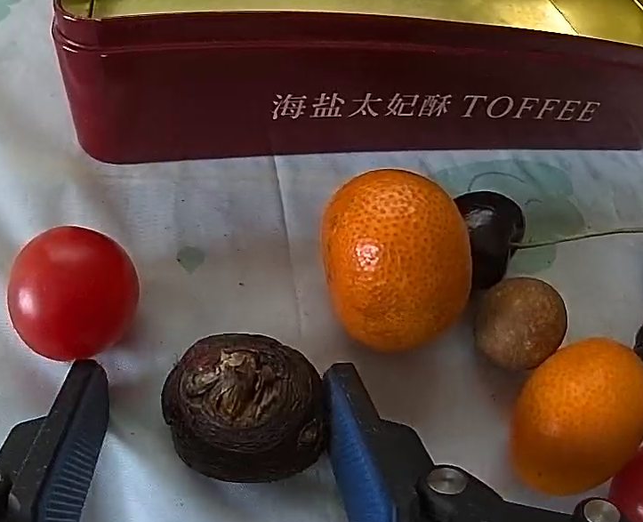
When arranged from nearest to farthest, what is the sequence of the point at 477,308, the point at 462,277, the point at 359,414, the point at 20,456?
1. the point at 20,456
2. the point at 359,414
3. the point at 462,277
4. the point at 477,308

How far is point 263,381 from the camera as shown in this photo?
10.9cm

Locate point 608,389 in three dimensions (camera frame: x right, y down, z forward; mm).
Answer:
(66, 29, 110)

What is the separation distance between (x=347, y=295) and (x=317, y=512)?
0.050 metres

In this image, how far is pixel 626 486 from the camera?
0.383 ft

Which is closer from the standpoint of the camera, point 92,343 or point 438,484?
point 438,484

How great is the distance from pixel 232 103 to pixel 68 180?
0.055 m

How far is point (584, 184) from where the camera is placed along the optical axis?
7.39 inches

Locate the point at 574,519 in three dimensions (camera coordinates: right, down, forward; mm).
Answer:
(43, 42, 76)

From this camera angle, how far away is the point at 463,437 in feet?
0.429

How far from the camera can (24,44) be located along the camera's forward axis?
0.585 ft

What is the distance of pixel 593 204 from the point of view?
0.183m

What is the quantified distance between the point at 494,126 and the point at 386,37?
0.059 m

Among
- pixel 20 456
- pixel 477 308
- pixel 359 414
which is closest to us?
pixel 20 456

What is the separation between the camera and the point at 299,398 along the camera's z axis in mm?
110

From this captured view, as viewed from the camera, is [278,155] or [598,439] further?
[278,155]

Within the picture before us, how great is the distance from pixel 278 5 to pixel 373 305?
0.501ft

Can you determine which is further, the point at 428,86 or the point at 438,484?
the point at 428,86

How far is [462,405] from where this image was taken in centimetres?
13.5

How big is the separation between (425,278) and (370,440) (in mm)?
37

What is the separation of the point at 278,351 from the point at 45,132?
0.108 metres

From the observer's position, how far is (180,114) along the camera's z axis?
141 mm

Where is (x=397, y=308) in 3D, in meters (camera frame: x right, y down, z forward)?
(0.016, 0.010, 0.115)
